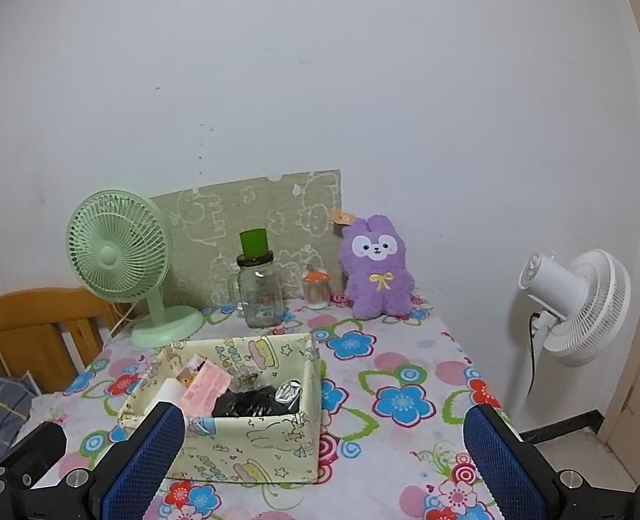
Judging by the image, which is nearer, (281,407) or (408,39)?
(281,407)

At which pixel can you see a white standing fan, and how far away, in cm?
(573, 307), 59.6 cm

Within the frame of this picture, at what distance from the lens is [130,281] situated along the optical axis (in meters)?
0.539

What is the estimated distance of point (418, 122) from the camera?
69.0 cm

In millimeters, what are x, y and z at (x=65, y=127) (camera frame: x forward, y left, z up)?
(646, 652, 375)

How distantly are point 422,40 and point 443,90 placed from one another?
0.134 meters

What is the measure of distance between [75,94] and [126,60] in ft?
0.545

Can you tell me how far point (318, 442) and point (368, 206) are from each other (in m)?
0.538

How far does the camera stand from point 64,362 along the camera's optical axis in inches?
31.24

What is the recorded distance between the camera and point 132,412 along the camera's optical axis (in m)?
0.285

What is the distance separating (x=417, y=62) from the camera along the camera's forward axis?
0.652m

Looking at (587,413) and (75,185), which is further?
(587,413)

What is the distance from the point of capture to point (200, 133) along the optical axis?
68.4cm

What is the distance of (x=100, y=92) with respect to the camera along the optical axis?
632 millimetres

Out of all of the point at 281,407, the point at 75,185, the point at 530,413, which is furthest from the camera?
the point at 530,413

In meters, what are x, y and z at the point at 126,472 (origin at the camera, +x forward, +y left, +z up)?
(0.063, 0.050, -0.052)

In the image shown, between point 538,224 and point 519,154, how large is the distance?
19.1cm

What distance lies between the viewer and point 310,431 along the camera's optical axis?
0.267 metres
